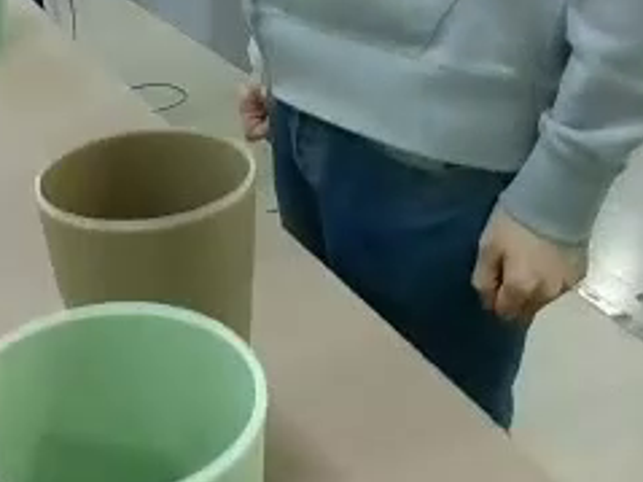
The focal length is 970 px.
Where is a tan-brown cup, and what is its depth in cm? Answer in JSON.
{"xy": [122, 232], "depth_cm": 34.1}
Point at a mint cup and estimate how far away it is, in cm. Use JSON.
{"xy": [103, 429], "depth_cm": 30.7}
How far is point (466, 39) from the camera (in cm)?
67.4
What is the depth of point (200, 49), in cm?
363.2
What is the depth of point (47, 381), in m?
0.29
